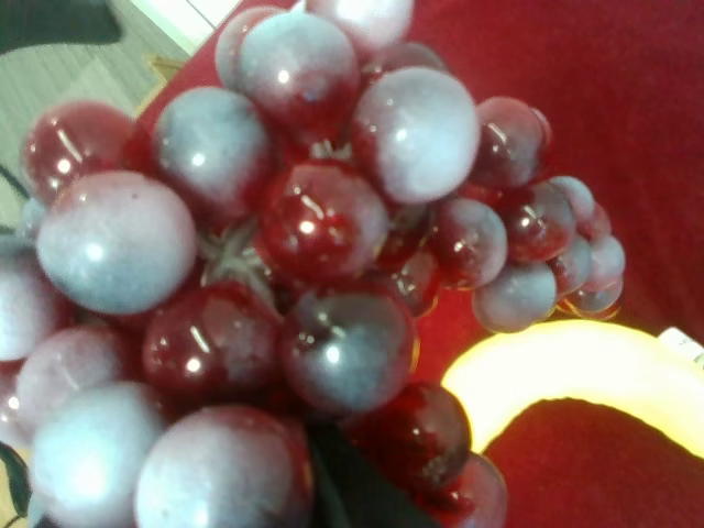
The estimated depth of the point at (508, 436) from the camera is 40 cm.
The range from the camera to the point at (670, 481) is 35 cm.
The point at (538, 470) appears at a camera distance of 38 cm.
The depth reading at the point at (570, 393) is 38 cm.
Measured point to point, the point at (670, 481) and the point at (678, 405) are 4 cm apart.
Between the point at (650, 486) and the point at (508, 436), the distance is 8 cm.
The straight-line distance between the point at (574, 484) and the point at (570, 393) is 5 cm.
